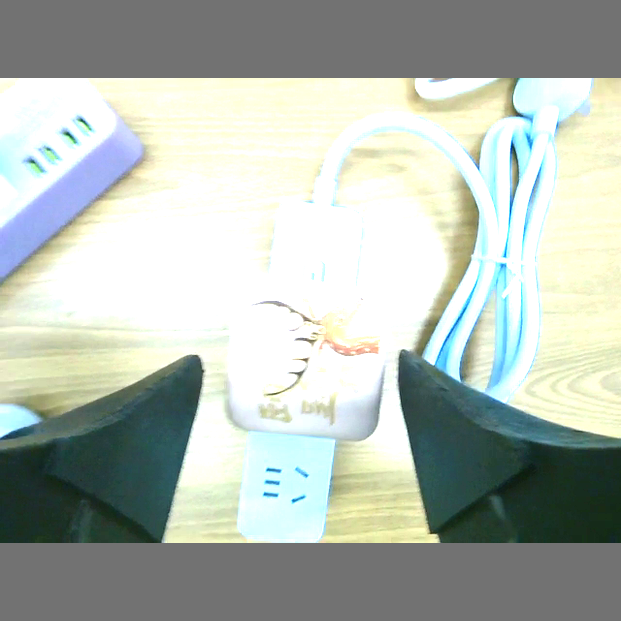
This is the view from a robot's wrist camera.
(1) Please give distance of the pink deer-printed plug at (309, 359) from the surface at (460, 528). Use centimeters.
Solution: 6.7 cm
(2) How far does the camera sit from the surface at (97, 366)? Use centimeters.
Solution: 21.5 cm
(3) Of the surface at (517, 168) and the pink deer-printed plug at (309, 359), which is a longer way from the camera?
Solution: the surface at (517, 168)
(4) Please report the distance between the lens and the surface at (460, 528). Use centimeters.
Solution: 8.9 cm
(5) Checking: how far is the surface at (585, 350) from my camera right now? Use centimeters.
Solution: 23.0 cm
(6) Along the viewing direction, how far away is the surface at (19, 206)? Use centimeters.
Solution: 18.4 cm
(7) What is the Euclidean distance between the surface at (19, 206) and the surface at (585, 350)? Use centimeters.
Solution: 32.0 cm
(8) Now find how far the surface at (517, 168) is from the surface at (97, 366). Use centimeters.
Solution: 27.1 cm
